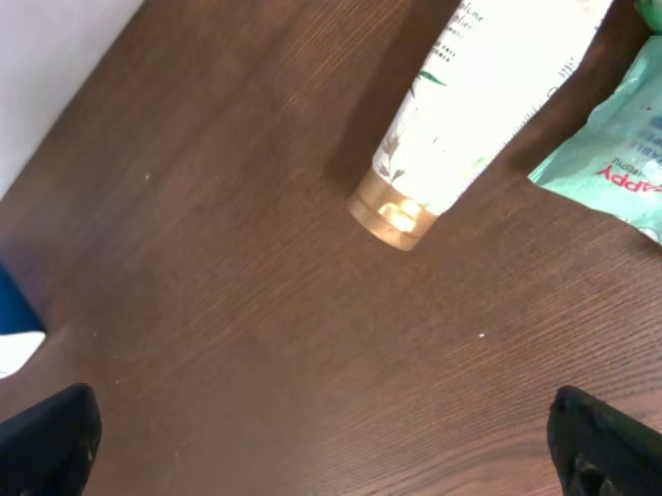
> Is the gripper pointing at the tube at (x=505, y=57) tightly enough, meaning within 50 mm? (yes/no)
no
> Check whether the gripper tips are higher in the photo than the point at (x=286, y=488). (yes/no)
yes
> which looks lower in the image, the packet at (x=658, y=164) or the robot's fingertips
the robot's fingertips
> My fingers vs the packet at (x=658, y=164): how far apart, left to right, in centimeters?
14.8 cm right
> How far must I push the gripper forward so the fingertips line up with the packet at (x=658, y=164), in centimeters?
12.0 cm
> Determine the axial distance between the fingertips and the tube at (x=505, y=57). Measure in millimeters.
158 mm
